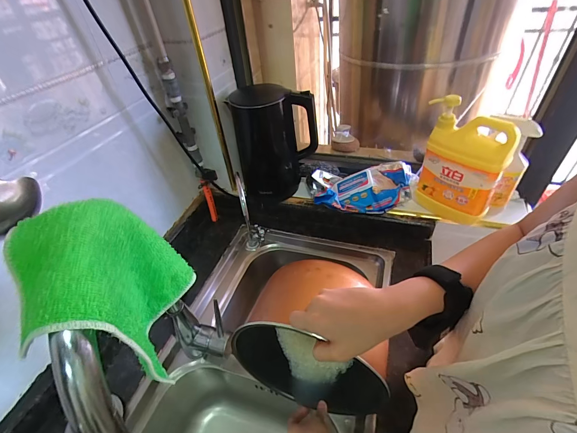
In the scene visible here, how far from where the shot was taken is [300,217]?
30.71 inches

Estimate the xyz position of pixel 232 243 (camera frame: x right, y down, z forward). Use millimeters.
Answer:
(-146, 69, 756)

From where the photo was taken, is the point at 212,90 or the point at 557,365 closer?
the point at 557,365

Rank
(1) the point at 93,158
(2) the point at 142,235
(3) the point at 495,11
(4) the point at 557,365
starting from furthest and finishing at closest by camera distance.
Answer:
1. (3) the point at 495,11
2. (1) the point at 93,158
3. (2) the point at 142,235
4. (4) the point at 557,365

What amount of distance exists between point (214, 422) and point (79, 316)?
0.56 m

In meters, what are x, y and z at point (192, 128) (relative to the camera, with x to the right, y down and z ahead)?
(-0.232, -0.213, 0.706)

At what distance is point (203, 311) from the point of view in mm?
650

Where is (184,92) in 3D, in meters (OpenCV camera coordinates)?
(-0.237, -0.282, 0.666)

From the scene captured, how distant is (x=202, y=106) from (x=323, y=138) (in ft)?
5.64

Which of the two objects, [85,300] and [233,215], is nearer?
[85,300]

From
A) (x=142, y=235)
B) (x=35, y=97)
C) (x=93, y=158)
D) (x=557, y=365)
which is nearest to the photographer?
(x=557, y=365)

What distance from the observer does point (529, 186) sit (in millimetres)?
681

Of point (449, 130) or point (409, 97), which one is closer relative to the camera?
point (449, 130)

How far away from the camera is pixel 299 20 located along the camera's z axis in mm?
1731

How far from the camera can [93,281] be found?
7.74 inches

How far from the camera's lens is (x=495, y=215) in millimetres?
660

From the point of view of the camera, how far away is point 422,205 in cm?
68.7

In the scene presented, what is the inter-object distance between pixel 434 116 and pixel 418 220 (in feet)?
1.34

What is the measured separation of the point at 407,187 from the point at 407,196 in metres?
0.02

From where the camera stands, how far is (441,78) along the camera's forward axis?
81.2cm

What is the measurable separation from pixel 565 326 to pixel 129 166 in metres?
0.67

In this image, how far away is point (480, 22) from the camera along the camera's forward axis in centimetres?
78.0

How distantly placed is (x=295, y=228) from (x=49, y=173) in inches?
21.02
